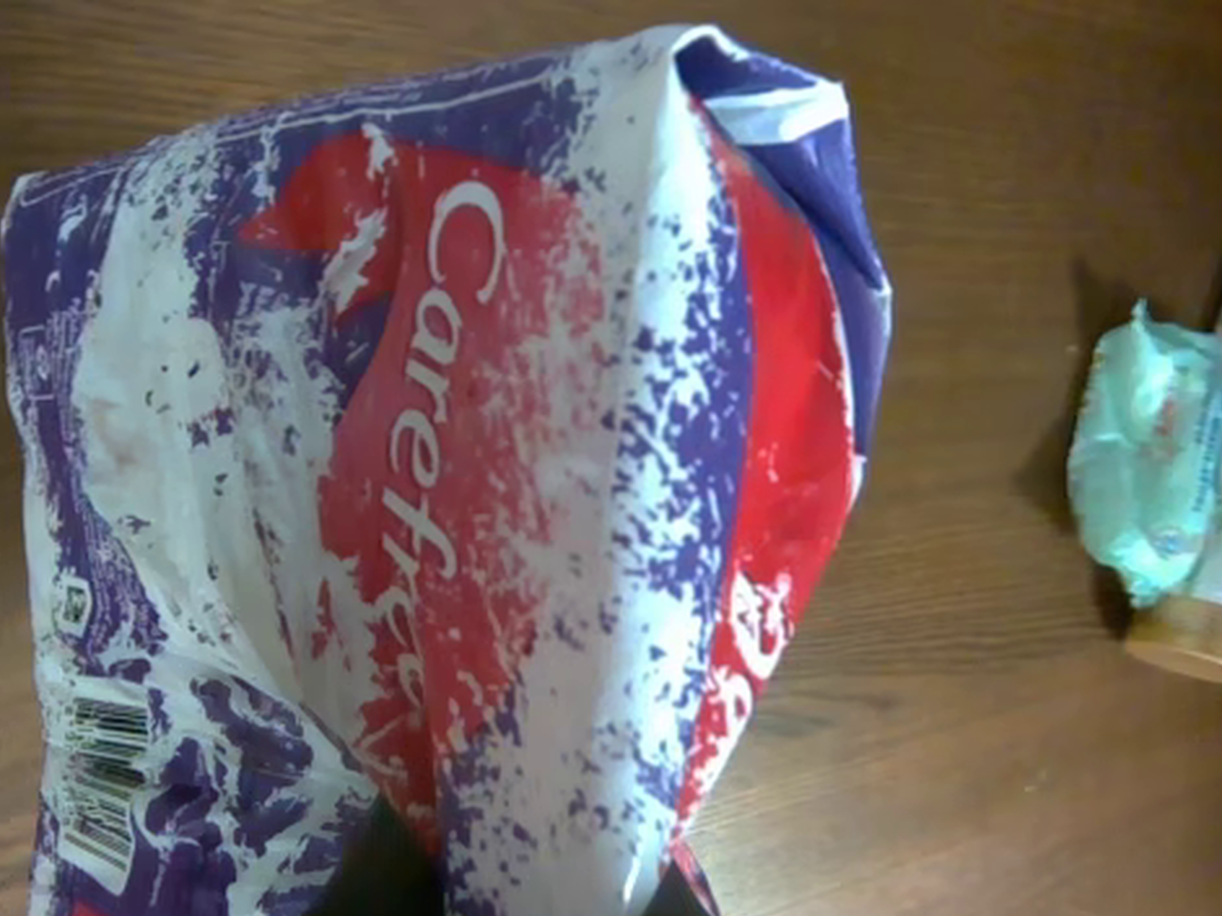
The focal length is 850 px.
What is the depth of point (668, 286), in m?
0.060
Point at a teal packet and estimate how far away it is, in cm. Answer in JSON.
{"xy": [1145, 452], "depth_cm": 35.4}
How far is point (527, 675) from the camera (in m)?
0.064
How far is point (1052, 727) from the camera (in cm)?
39.3
